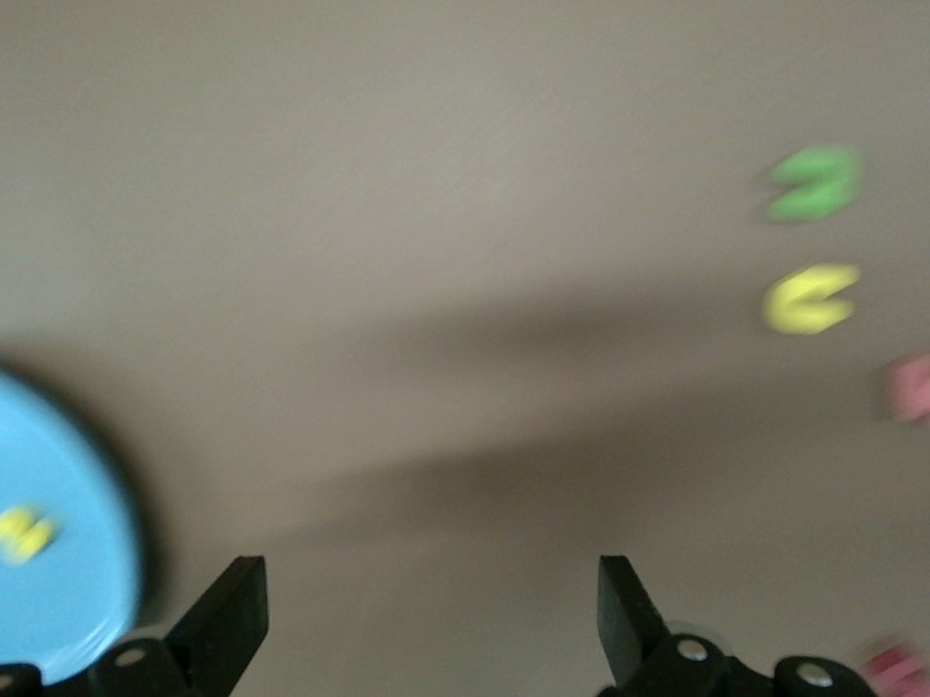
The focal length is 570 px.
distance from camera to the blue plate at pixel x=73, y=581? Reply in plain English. Around 275 millimeters.
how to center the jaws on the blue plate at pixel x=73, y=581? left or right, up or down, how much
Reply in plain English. Adjust 185 millimeters left and 59 millimeters down.
